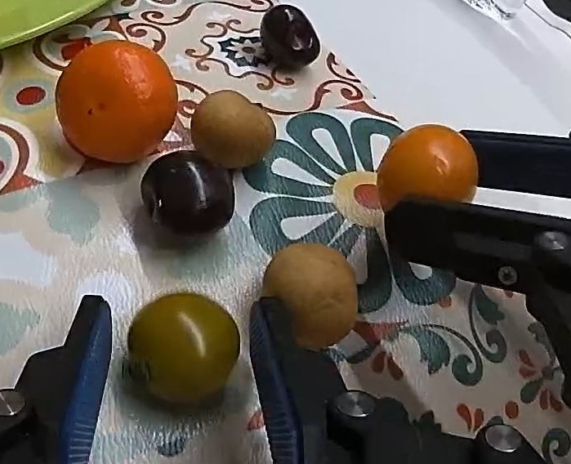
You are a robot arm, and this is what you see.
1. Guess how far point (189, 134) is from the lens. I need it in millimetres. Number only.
179
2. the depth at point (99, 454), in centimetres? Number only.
11.1
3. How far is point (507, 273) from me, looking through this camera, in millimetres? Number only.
110
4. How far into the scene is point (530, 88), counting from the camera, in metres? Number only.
0.280
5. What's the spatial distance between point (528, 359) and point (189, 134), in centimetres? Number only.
15.0
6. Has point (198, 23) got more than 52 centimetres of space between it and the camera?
nope
